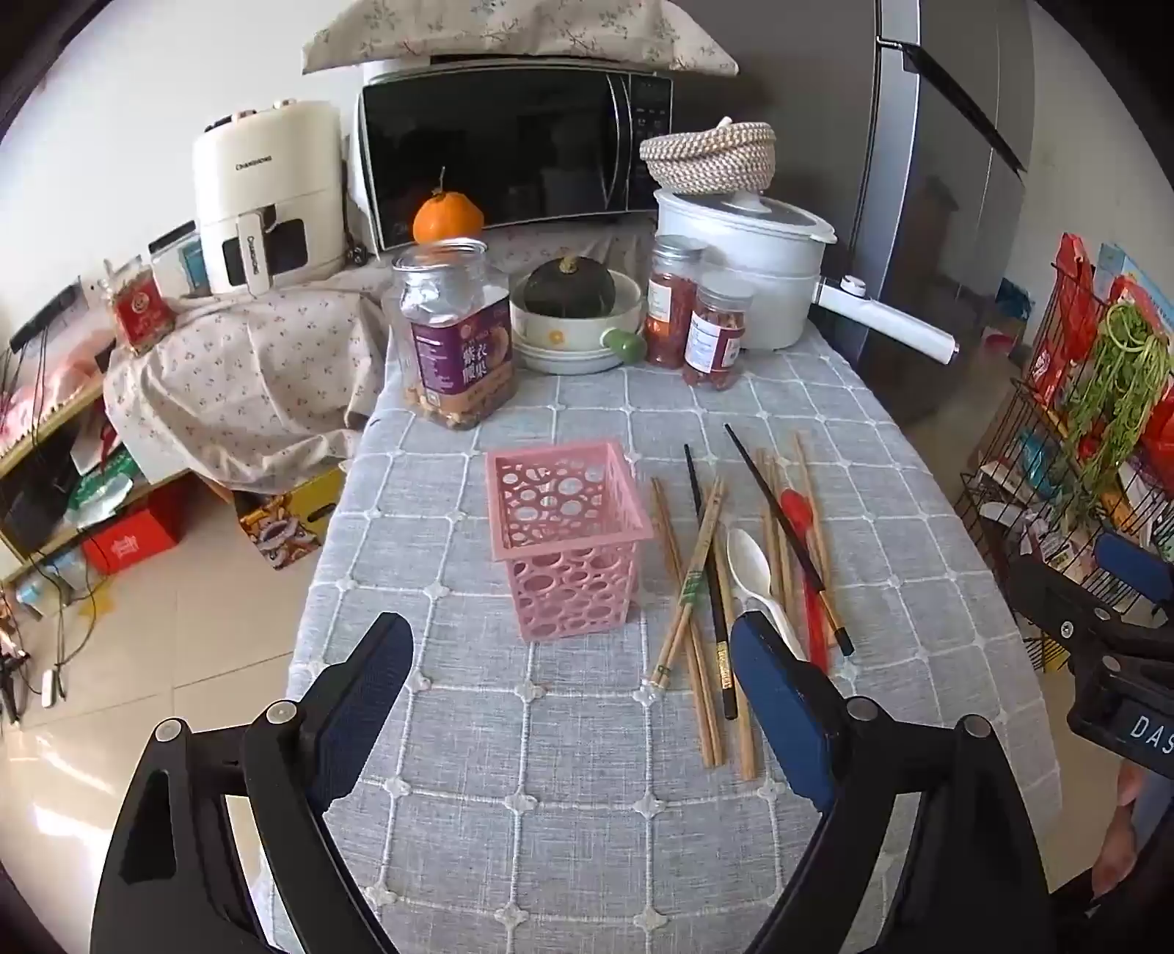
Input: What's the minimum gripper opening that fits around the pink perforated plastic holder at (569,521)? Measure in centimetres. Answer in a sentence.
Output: The real width of the pink perforated plastic holder at (569,521) is roughly 7.8cm.
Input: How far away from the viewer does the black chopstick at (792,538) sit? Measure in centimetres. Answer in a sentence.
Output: The black chopstick at (792,538) has a depth from the camera of 32.6cm.
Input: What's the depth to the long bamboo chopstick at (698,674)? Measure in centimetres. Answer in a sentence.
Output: The camera is separated from the long bamboo chopstick at (698,674) by 26.0cm.
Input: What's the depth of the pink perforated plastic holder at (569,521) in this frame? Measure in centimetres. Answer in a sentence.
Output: Seen from the camera, the pink perforated plastic holder at (569,521) lies at a depth of 30.3cm.
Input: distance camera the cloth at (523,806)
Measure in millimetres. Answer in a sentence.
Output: From the lens, the cloth at (523,806) is about 207mm away.
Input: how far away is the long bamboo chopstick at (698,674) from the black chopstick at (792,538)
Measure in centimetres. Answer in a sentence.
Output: Measured point to point, the black chopstick at (792,538) and the long bamboo chopstick at (698,674) are 13.9cm apart.
